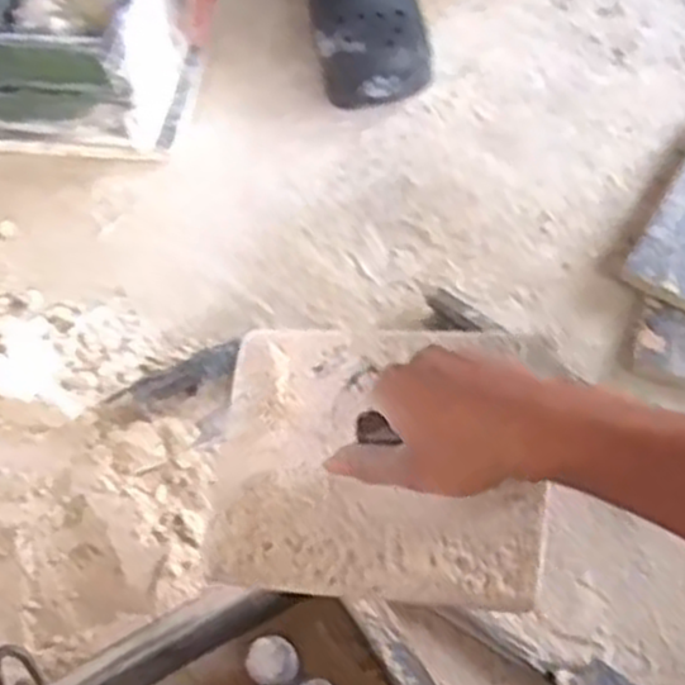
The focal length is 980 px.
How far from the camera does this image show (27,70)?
0.921 m

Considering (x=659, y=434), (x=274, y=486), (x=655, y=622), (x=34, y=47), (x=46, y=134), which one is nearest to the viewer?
(x=659, y=434)

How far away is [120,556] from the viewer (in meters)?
0.773

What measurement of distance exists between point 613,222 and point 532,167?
9.7 cm

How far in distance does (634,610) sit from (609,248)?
34.0 cm

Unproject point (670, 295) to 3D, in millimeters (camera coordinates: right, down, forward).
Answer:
(286, -41, 844)

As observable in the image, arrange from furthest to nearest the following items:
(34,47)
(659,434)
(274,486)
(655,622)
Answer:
(34,47) > (655,622) > (274,486) > (659,434)

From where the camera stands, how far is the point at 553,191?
0.946 metres

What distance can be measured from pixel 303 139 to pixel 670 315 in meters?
0.395

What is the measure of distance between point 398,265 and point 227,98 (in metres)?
0.257

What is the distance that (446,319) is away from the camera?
86.2 centimetres

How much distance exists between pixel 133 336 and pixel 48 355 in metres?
0.076

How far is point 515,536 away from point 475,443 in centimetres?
10.2

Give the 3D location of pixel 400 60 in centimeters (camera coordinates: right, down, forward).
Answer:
(5.5, -26.0, 93.9)

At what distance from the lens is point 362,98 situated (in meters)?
0.956

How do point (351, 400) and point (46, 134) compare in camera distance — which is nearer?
point (351, 400)

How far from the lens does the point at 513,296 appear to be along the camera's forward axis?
2.910ft

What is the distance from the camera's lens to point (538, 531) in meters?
0.531

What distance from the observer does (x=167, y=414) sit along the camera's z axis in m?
0.823

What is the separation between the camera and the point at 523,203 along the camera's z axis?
93.9cm

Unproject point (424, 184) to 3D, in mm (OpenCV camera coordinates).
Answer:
(80, -150, 954)

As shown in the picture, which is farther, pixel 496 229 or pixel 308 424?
pixel 496 229

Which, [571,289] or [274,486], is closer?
[274,486]
